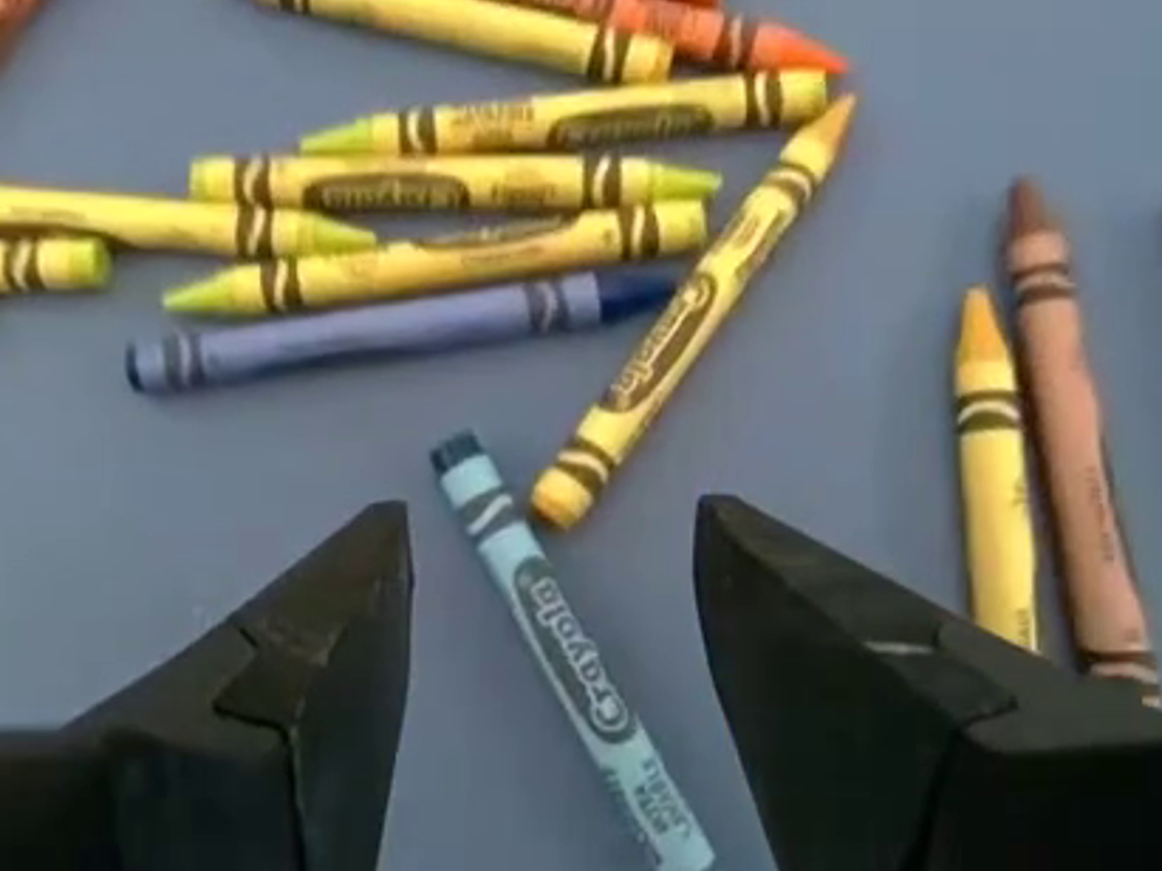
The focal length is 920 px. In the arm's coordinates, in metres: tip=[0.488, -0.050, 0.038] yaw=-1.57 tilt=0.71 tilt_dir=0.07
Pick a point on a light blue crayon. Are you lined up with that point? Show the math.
Light blue crayon: pixel (555, 634)
Spot straight below the gripper: (541, 595)
Gap right in the picture ≈ 0.002 m
Gap up in the picture ≈ -0.006 m
Picture right, in the arm's axes = (cos(yaw), sin(yaw)) = (cos(-1.57), sin(-1.57)) = (0.001, -1.000)
Picture up, in the arm's axes = (-sin(yaw), cos(yaw)) = (1.000, 0.001)
Move = gap right × picture right + gap up × picture up = 0.002 × (0.001, -1.000) + (-0.006) × (1.000, 0.001) = (-0.006, -0.002) m
Target = tip + move = (0.488, -0.050) + (-0.006, -0.002) = (0.482, -0.052) m
Distance to move = √((-0.006)² + (-0.002)²) = 0.006 m
Lined up (within 0.02 m)? 0.006 < 0.02, so yes
